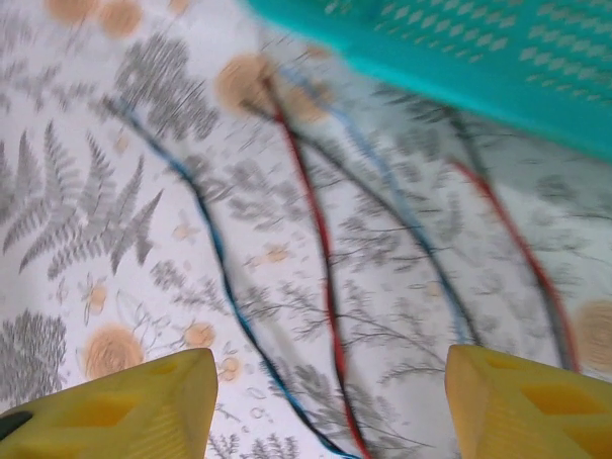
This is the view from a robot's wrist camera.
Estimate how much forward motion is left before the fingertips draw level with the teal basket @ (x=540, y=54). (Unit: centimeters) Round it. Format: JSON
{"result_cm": 18}

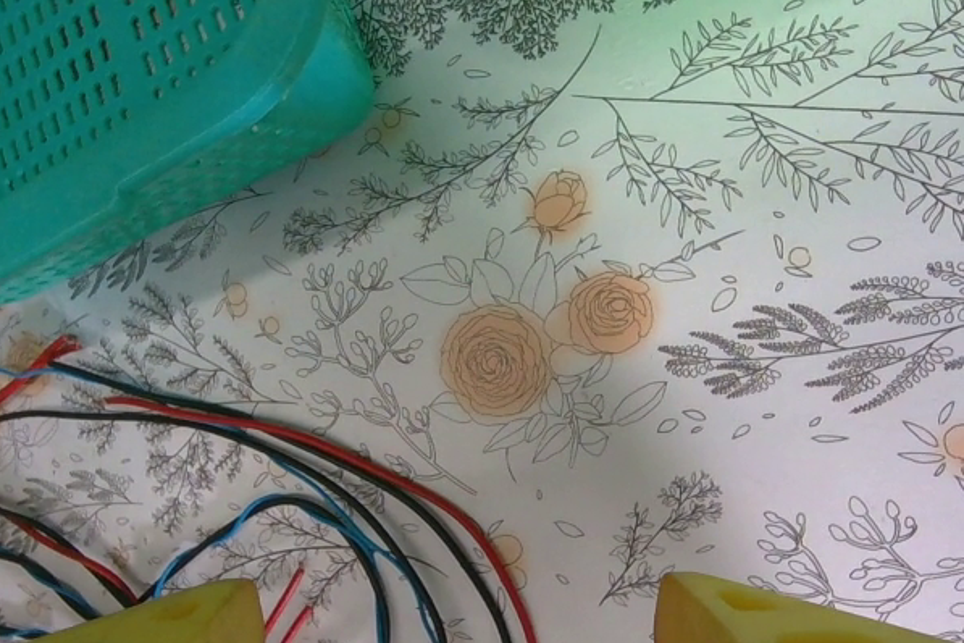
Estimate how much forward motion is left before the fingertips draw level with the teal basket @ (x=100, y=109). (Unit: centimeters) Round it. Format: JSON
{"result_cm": 21}

